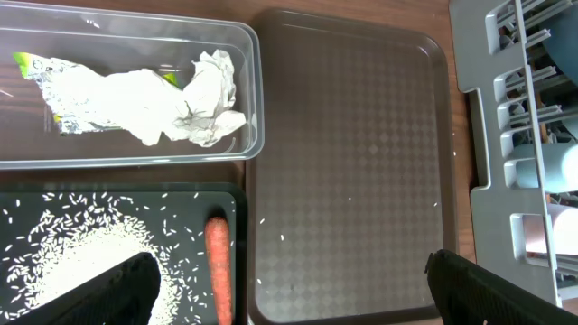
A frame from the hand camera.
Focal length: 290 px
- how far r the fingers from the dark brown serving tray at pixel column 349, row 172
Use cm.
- The dark brown serving tray at pixel column 349, row 172 is 31.6 cm away.
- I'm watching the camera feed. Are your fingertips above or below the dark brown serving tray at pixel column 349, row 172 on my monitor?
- The fingertips appear below the dark brown serving tray at pixel column 349, row 172 in the image.
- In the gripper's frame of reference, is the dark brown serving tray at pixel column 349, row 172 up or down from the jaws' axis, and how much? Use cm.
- For the arm to point straight at the dark brown serving tray at pixel column 349, row 172, its up/down shift in the tool frame is 11.6 cm down.
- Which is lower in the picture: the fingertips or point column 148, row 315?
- In the picture, point column 148, row 315 appears lower than the fingertips.
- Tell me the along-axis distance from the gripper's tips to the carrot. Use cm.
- Around 18.6 cm forward.
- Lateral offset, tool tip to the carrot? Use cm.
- Estimate: 8.2 cm to the left.
